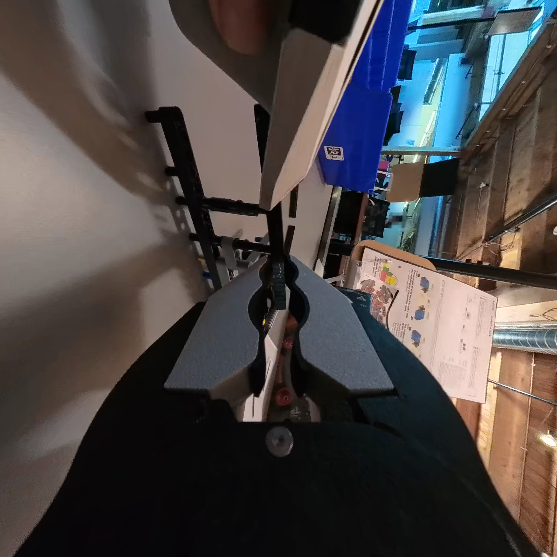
How far away does point x=69, y=441 sit from the point where this was shot? Roughly is fine. 4 inches
Looking at this photo, what's the depth of point x=205, y=217? Roughly is fine. 5 inches
Which lies at the greater depth: point x=188, y=385 or point x=556, y=249? Point x=556, y=249
Judging by depth only, is point x=350, y=139 nearer to the viewer than point x=551, y=341? Yes or no? Yes
Measure how far point x=551, y=341 and point x=205, y=217 are from each other. Roughly is fine. 135 inches
